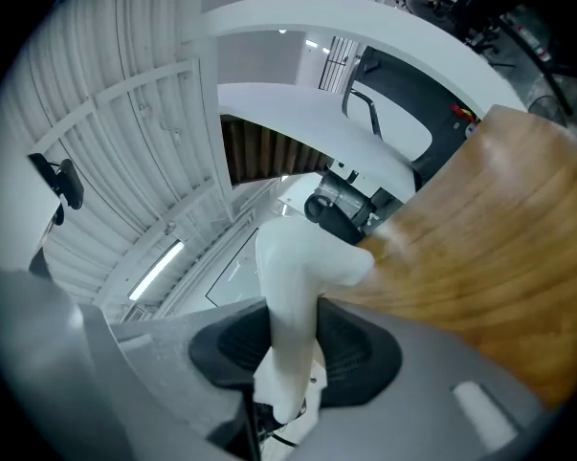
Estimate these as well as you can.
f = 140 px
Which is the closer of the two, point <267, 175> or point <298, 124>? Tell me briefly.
Point <298, 124>, by the look of it.

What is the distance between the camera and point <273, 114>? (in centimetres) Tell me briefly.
Its depth is about 121 cm.

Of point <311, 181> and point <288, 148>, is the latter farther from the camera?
no

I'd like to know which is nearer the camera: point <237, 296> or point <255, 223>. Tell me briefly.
Point <237, 296> is the nearer one.

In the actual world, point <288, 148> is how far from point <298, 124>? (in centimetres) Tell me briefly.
I get 143 cm.

